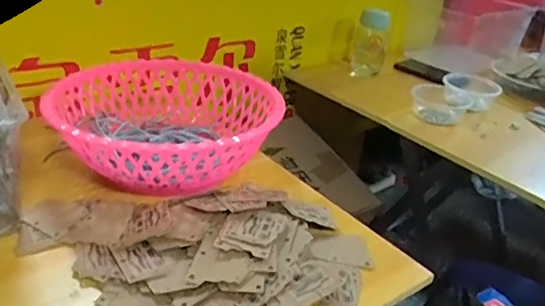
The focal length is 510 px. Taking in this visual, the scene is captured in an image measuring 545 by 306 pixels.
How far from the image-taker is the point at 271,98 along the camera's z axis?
0.736m

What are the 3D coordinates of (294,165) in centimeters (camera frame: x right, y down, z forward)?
(4.6, 2.6, 107.6)

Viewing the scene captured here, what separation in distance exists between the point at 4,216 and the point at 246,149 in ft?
0.958

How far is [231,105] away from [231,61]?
0.287 meters

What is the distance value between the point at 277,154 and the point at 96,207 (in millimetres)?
520

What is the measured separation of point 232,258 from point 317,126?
1.116m

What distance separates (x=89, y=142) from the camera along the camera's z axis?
575mm

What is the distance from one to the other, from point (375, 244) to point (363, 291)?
0.285ft

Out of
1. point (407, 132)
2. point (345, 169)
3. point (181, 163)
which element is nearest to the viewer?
point (181, 163)

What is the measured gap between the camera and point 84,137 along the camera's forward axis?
22.58 inches

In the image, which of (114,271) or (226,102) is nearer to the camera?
(114,271)

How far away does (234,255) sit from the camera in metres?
0.526

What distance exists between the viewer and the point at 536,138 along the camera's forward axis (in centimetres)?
101.0

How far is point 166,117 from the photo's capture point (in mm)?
821

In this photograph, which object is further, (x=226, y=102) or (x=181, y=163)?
(x=226, y=102)

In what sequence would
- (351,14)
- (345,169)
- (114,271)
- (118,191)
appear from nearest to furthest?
(114,271), (118,191), (345,169), (351,14)

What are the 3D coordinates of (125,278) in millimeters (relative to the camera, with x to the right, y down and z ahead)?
(-145, 124, 503)

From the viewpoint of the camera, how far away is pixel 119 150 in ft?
1.855

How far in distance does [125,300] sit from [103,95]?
1.263 feet

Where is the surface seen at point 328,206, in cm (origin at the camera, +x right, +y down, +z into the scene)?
(7.4, 7.1, 67.6)

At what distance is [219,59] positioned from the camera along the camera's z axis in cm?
105.0

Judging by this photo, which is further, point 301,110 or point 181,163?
point 301,110

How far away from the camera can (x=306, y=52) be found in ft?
3.929
